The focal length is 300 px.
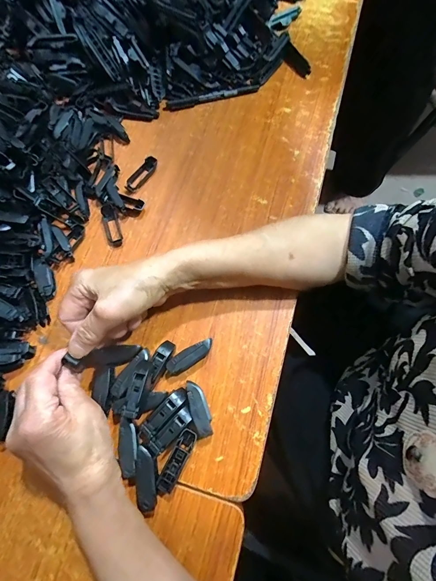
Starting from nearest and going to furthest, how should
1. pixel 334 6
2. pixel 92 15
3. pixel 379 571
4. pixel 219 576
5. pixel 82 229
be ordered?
1. pixel 379 571
2. pixel 219 576
3. pixel 82 229
4. pixel 92 15
5. pixel 334 6

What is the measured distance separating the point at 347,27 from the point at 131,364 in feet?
1.953

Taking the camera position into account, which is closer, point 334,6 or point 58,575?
point 58,575

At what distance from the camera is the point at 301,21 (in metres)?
0.492

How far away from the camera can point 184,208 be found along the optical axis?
1.289ft

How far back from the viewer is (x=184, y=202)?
0.395 m

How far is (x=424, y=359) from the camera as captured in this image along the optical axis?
240 millimetres

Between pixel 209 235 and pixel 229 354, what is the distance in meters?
0.150

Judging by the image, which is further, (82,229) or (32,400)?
(82,229)

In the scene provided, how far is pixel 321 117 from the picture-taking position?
0.429m

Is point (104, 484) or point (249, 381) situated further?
point (249, 381)

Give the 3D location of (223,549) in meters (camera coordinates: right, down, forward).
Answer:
(0.005, 0.238, 0.278)

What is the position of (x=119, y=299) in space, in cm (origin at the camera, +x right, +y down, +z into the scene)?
(-8.6, 0.8, 26.6)

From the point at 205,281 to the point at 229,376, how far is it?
10.5 cm

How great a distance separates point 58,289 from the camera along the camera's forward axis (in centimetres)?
36.5

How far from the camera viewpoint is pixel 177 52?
0.435 meters

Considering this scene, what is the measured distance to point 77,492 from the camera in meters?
0.250

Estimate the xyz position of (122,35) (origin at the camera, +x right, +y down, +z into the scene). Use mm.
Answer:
(-131, -352, 419)

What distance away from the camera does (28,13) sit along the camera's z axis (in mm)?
445

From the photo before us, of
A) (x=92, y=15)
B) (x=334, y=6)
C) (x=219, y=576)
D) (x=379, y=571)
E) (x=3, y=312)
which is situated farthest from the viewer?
(x=334, y=6)

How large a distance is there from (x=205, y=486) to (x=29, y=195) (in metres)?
0.381

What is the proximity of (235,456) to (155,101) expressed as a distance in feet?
1.530

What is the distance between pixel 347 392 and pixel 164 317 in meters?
0.228
